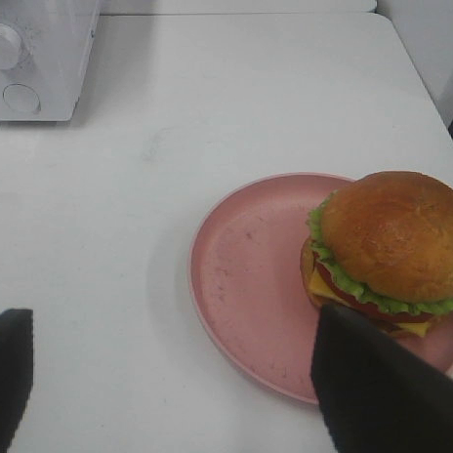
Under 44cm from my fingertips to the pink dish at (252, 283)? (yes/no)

Yes.

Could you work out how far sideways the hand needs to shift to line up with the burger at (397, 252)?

13.9cm to the right, approximately.

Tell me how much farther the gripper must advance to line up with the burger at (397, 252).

Roughly 16.6cm ahead of the tips.

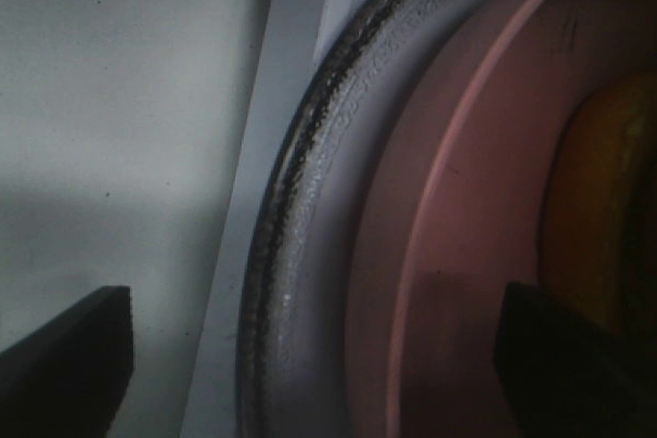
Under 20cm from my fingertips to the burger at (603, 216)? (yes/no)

Yes.

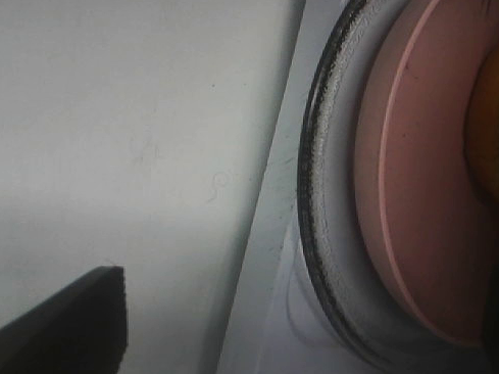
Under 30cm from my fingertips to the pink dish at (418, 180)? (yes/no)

Yes.

